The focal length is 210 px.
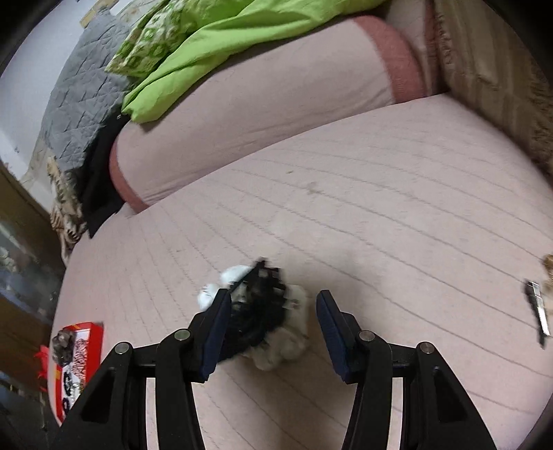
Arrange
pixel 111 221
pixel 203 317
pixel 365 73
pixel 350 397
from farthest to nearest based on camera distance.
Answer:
pixel 111 221 > pixel 365 73 > pixel 350 397 > pixel 203 317

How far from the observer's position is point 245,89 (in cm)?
30.8

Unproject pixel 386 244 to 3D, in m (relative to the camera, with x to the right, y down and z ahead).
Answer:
(0.102, 0.006, 0.171)

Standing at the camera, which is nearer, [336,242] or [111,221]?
[336,242]

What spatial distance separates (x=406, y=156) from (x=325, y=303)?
0.227 m

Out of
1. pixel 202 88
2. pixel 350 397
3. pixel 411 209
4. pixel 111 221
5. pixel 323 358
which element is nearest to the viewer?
pixel 350 397

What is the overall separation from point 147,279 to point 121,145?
14.36 inches

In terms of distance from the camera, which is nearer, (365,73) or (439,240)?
(439,240)

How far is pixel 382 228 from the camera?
181 millimetres

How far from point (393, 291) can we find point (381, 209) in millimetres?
86

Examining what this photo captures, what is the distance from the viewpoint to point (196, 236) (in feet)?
0.956

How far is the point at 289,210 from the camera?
0.245 m

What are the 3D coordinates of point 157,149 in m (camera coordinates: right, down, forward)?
(-0.248, -0.191, 0.379)

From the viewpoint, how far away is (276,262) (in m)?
0.211

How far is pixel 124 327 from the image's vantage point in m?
0.252

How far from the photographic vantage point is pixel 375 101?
30.1 cm

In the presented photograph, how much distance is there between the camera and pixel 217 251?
255 mm

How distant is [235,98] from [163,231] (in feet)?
0.893

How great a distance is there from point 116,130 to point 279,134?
18.83 inches

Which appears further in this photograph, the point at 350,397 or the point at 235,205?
the point at 235,205

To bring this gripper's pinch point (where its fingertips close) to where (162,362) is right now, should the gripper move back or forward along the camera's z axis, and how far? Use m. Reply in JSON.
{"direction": "back", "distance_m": 0.072}

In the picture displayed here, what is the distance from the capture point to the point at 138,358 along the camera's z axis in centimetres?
6.2

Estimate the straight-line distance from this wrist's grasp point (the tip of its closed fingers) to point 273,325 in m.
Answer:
0.025

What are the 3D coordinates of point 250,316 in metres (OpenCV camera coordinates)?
(-0.015, 0.052, 0.132)

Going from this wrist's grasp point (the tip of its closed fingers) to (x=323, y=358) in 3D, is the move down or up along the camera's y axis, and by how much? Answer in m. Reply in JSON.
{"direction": "down", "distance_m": 0.057}

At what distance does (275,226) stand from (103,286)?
413 millimetres

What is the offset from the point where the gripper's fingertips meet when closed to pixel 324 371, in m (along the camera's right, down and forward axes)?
(0.038, 0.066, 0.008)
